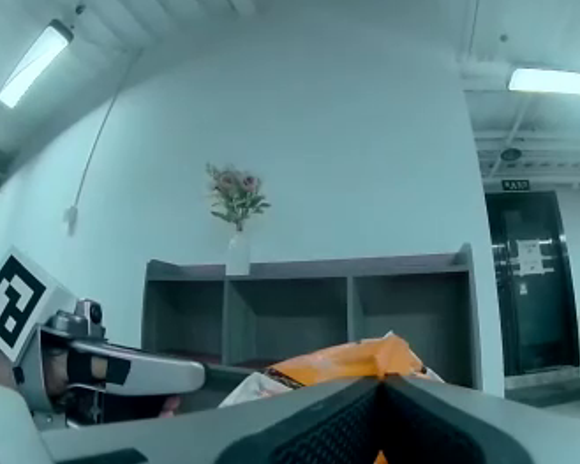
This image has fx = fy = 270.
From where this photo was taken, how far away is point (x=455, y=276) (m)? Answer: About 0.493 meters.
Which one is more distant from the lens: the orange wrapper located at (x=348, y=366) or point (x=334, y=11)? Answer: The more distant is point (x=334, y=11).
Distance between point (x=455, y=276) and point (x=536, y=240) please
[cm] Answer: It's about 323.6 centimeters.
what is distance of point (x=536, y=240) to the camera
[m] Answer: About 2.348 meters from the camera.
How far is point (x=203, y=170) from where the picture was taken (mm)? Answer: Close to 1040 millimeters.
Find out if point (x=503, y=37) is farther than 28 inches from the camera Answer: yes
